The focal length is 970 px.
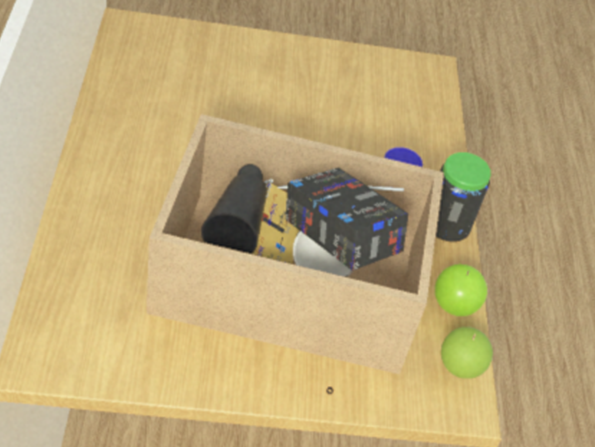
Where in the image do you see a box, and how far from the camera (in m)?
[347, 217], 1.311 m

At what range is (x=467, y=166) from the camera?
4.998 ft

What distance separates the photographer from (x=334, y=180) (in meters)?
1.401

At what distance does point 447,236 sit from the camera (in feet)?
5.192

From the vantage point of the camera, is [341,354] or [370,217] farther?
[341,354]

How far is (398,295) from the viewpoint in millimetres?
1290

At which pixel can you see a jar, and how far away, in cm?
(462,194), 150.9 cm

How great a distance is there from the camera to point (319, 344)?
54.96 inches

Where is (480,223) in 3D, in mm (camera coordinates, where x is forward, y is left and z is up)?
(2660, -508, 0)

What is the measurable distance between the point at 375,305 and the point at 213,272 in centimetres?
22.6

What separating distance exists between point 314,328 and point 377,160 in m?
0.277

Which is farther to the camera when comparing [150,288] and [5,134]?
[150,288]

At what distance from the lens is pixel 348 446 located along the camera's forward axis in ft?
7.050

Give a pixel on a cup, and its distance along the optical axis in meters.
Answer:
(242, 204), 1.339 meters

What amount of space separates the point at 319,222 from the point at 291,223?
2.94 inches

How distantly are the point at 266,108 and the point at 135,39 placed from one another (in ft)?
0.976

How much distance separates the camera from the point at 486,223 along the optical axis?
2.663m

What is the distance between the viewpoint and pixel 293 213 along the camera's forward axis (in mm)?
1397

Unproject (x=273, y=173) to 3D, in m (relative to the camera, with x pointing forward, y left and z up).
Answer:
(1.516, 0.037, 0.079)

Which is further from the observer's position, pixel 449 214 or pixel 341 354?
pixel 449 214
